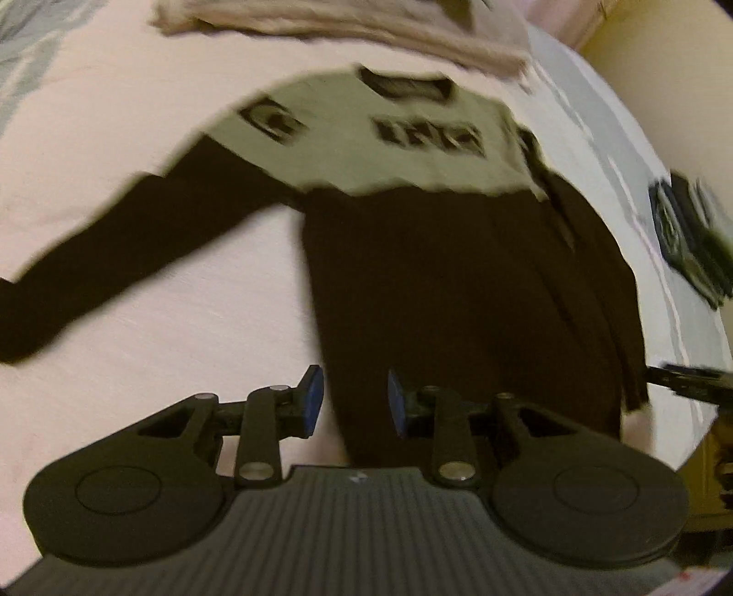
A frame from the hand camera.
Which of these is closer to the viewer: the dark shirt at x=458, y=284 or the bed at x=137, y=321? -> The bed.
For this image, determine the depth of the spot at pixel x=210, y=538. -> Approximately 1.6 in.
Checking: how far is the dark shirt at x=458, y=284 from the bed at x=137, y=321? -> Approximately 11.8 in.
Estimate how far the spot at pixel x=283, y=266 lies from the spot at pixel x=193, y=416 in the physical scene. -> Approximately 8.6 in.
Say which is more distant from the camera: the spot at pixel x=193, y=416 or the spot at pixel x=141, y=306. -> The spot at pixel x=141, y=306.
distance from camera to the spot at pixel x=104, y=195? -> Approximately 10.0 in.
